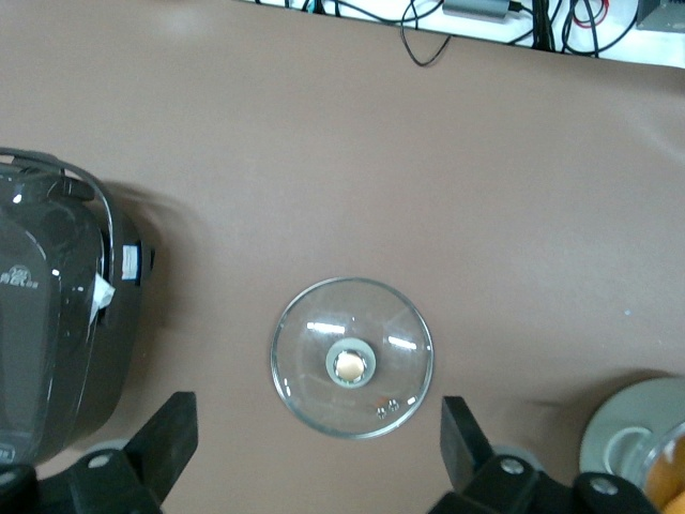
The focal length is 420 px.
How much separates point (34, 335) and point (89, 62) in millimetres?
446

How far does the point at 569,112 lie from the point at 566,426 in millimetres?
463

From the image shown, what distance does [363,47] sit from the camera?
0.63 metres

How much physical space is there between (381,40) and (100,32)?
0.45 metres

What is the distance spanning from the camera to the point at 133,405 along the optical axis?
0.64 m

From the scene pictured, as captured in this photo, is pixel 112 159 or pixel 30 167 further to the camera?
pixel 112 159

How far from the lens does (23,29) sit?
657 millimetres

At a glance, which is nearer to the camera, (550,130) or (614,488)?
(614,488)

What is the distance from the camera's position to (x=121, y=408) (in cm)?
63.5

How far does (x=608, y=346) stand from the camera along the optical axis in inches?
23.69

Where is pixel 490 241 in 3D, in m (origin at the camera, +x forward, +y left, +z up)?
(0.614, -0.215, 0.030)

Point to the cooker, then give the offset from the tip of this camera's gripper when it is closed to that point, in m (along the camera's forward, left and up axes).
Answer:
(52,322), offset (0.296, 0.318, -0.006)

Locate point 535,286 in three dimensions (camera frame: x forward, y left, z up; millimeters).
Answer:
(609, -280, -37)

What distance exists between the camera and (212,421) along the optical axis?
2.062ft

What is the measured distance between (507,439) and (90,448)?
2.084ft

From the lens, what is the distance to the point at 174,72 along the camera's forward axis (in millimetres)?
643

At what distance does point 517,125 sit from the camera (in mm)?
615

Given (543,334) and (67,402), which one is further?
(543,334)
